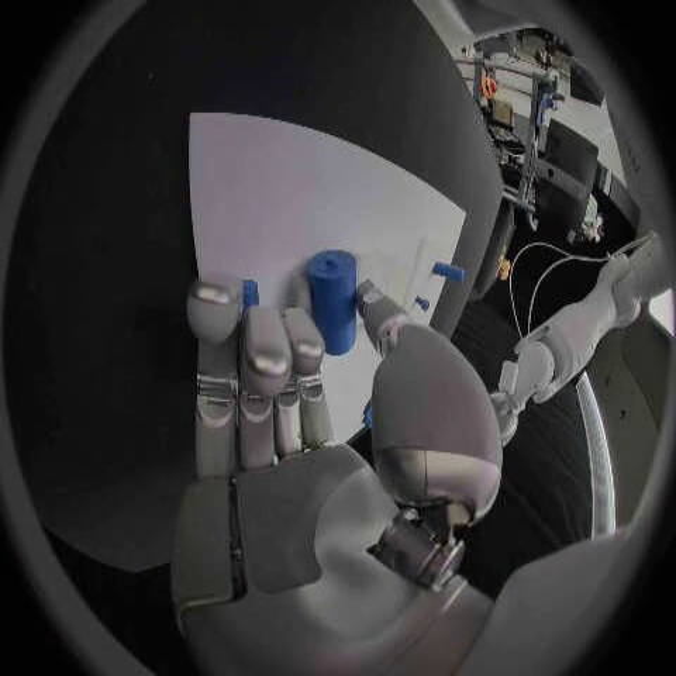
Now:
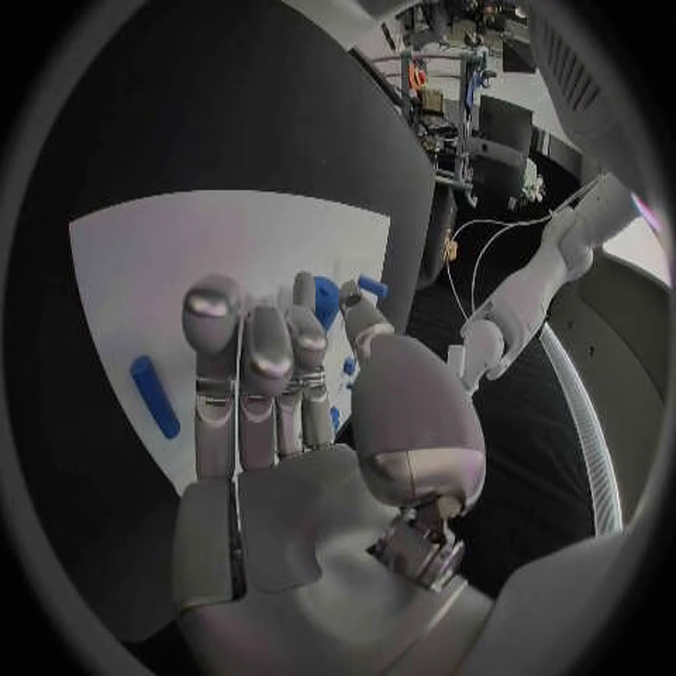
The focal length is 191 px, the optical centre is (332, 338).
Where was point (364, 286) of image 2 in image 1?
[438, 270]
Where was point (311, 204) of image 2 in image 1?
[411, 173]
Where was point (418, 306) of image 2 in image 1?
[463, 317]
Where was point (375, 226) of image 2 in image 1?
[452, 214]
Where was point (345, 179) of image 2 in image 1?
[436, 162]
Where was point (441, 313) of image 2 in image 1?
[484, 331]
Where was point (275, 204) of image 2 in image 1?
[385, 160]
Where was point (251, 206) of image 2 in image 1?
[368, 153]
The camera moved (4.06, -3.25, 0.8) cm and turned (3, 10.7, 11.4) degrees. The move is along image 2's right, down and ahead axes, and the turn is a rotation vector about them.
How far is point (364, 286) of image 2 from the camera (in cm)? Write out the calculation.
Match in image 1: (438, 270)
Lens distortion: too large to triangulate
Depth by eye ≈ 26.0 cm
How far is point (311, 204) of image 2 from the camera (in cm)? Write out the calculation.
Match in image 1: (411, 173)
Lens distortion: too large to triangulate
Depth by eye ≈ 16.0 cm
